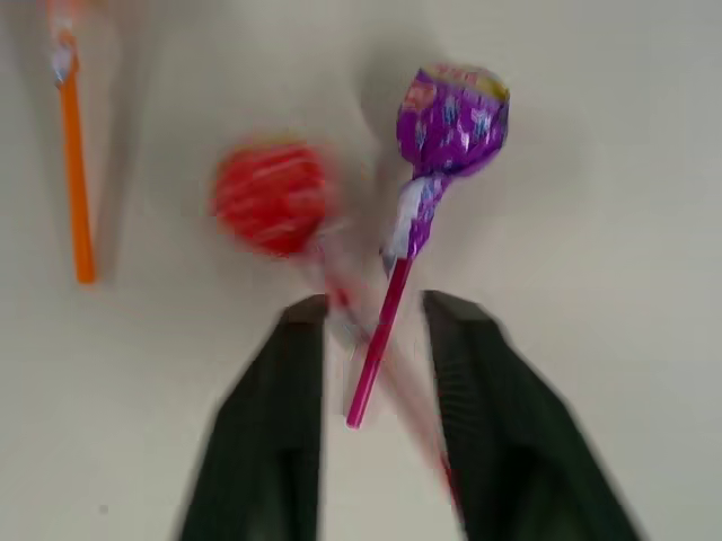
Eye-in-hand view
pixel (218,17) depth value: 0.106 m
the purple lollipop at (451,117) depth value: 0.089 m
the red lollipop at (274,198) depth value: 0.093 m
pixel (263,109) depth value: 0.108 m
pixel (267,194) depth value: 0.093 m
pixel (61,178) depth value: 0.108 m
